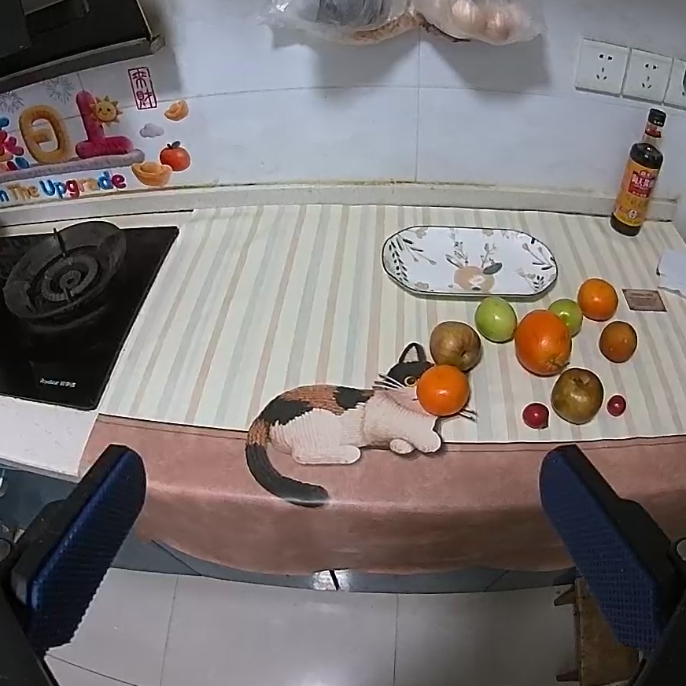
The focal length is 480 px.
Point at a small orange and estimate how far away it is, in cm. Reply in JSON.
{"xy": [444, 392], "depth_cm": 54.4}
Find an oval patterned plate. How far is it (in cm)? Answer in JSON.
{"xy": [430, 260], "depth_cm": 74.8}
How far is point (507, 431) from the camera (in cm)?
54.1
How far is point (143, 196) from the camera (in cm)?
88.4
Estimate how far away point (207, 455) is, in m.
0.54
